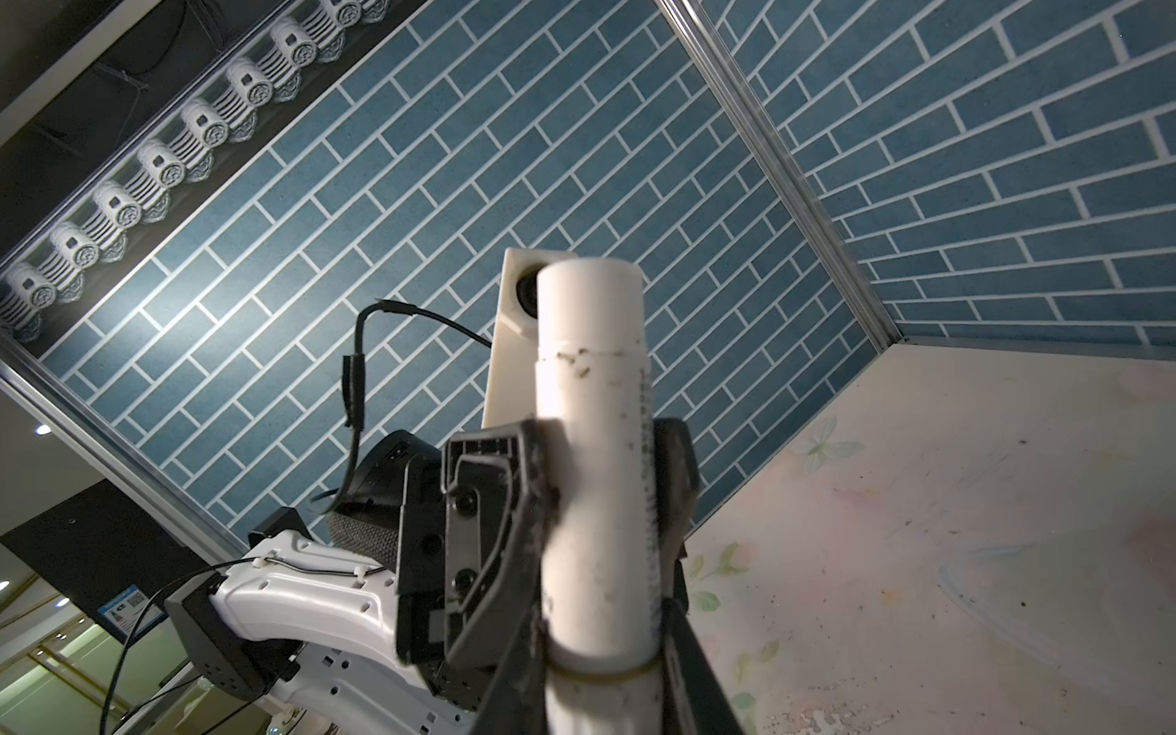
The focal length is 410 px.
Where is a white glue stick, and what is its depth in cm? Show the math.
Location: (602, 575)
Opposite edges: (558, 498), (654, 494)
Apparent size = sqrt((654 - 558)**2 + (498 - 494)**2) = 96 px
True size ~ 1.9 cm
Distance = focal length * true size / apparent size = 410 * 1.9 / 96 = 8.1 cm
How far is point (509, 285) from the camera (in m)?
0.175
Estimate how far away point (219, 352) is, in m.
0.605
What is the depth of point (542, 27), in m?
0.612
